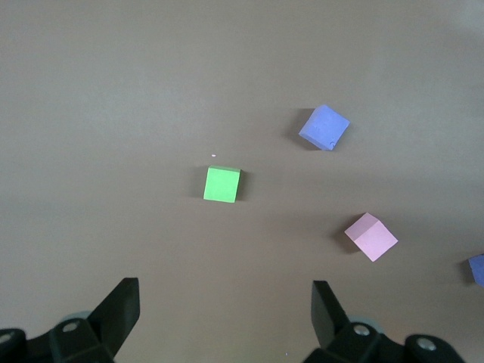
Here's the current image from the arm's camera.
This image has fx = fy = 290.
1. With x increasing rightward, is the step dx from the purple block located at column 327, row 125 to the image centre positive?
no
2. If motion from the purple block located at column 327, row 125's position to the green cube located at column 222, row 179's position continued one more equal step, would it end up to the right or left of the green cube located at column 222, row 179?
left
